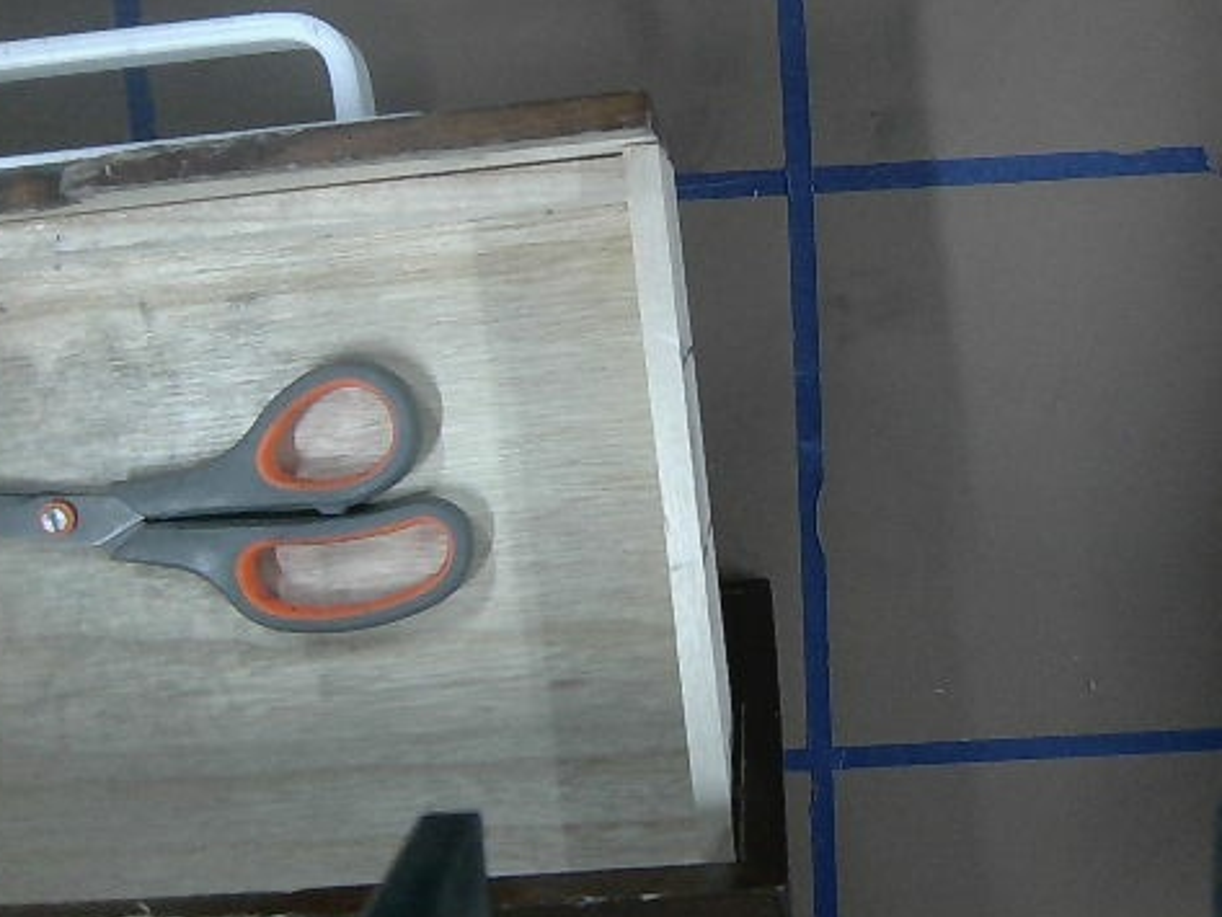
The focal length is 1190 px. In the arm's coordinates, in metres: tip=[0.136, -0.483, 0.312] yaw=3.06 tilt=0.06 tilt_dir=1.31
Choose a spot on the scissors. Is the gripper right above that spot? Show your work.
Scissors: pixel (262, 517)
Spot straight below the gripper: (793, 412)
Offset right in the picture ≈ -0.162 m
Offset up in the picture ≈ -0.007 m
Picture right, in the arm's axes = (cos(yaw), sin(yaw)) = (cos(3.06), sin(3.06)) = (-0.997, 0.082)
Picture up, in the arm's axes = (-sin(yaw), cos(yaw)) = (-0.082, -0.997)
Move = offset right * picture right + offset up * picture up = -0.162 * (-0.997, 0.082) + (-0.007) * (-0.082, -0.997) = (0.162, -0.006) m
Goal = tip + move = (0.136, -0.483) + (0.162, -0.006) = (0.298, -0.489) m
Distance to move = sqrt(0.162^2 + (-0.006)^2) = 0.162 m
Lined up (within 0.02 m)? 0.162 >= 0.02, so no
